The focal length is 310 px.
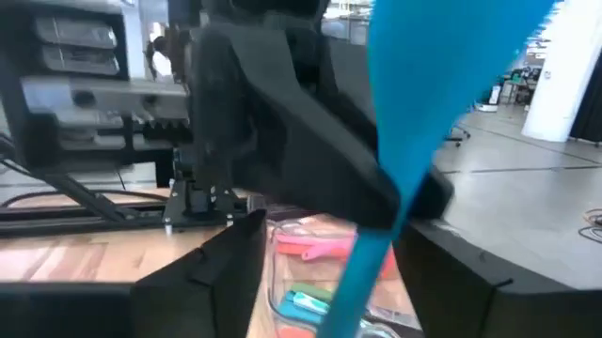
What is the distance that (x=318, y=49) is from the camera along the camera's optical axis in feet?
0.448

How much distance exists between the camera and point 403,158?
7.6 centimetres

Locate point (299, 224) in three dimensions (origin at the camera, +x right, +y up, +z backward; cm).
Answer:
(-0.3, -9.6, -53.7)

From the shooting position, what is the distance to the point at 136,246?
49.6 cm

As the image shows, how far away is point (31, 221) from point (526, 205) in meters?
3.544

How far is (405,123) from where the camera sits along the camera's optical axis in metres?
0.073

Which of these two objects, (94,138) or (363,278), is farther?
(94,138)

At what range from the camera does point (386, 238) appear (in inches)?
3.39

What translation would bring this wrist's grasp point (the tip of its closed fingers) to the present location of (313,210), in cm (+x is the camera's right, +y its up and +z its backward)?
(-0.7, 0.7, 2.4)

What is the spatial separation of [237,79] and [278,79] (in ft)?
0.044

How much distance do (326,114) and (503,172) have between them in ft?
14.655

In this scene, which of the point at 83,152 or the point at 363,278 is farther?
the point at 83,152

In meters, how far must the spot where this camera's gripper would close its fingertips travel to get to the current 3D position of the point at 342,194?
0.034

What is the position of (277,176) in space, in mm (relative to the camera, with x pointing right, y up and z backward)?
(-7, -2, -93)

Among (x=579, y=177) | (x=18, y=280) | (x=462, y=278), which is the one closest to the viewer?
(x=462, y=278)

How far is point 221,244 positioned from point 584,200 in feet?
13.750

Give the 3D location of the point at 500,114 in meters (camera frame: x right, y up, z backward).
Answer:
(4.238, 1.192, -6.468)

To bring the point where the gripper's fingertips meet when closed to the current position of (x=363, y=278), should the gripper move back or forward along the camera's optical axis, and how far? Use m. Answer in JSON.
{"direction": "back", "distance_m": 0.019}

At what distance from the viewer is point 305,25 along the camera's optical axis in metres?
0.139

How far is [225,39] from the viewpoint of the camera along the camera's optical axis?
0.099 metres

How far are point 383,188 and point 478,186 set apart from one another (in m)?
3.733

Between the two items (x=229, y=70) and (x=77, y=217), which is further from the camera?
(x=77, y=217)

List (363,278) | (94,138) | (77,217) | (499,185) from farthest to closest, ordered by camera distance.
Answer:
(499,185) > (77,217) > (94,138) > (363,278)

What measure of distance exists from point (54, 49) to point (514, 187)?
403.2 centimetres

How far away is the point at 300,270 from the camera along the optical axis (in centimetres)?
46.5

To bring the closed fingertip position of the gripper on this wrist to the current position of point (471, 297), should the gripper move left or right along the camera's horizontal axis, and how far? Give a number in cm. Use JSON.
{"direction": "right", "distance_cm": 2.5}

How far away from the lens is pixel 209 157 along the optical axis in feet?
0.361
